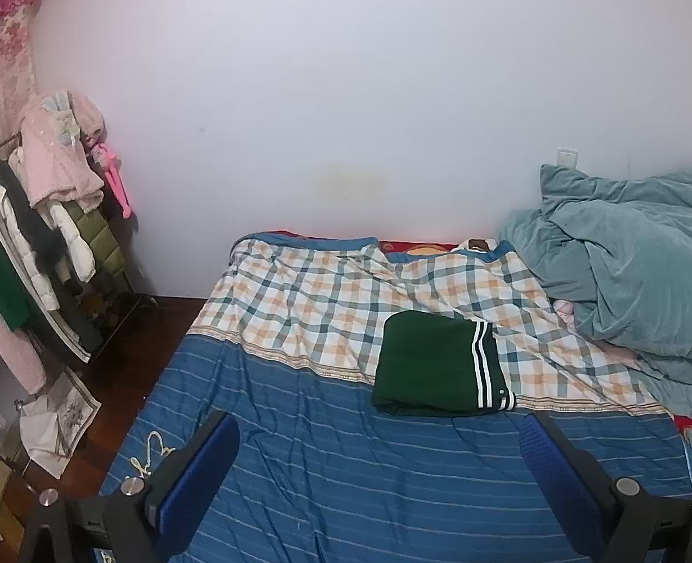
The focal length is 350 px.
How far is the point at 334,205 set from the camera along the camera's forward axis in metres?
1.30

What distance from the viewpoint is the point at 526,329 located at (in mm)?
863

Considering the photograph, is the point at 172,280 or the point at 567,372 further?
the point at 172,280

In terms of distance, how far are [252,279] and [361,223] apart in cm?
46.6

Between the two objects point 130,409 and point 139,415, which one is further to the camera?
point 130,409

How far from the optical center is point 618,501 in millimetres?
51

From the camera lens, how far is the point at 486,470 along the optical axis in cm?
60.3

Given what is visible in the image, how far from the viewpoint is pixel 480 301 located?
3.156 feet

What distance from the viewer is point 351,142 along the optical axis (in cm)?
114.1

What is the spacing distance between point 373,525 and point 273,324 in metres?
0.64

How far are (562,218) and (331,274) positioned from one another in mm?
806

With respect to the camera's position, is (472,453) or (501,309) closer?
(472,453)

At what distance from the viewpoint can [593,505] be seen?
2.18 inches

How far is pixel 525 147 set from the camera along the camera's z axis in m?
1.00

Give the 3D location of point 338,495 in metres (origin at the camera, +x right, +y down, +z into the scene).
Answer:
(-0.024, 0.431, 0.606)

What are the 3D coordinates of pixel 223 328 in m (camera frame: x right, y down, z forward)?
(-0.377, 0.138, 1.000)

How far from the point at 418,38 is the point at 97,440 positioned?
2050mm

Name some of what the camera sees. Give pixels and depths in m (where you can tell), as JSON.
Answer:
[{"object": "clothes rack", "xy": [26, 245]}, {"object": "dark green garment", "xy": [440, 365], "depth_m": 0.776}]
